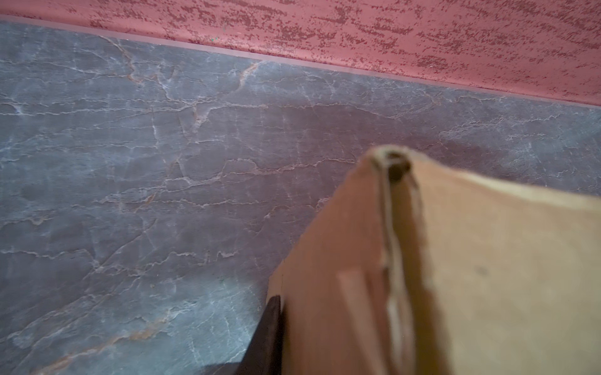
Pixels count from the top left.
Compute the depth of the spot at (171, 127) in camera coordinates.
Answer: ~19.7 centimetres
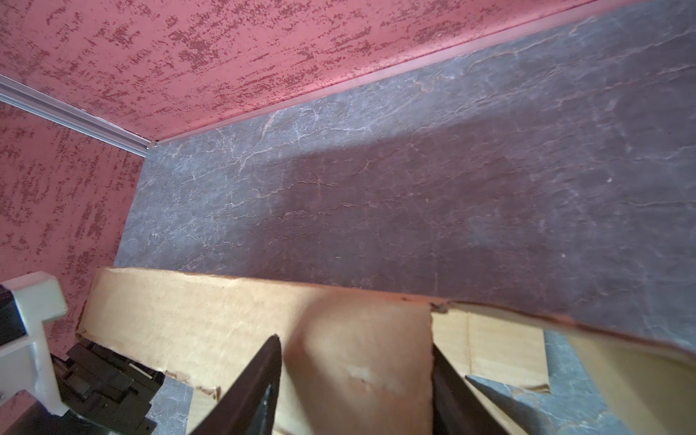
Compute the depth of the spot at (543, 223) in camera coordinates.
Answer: ~19.6 centimetres
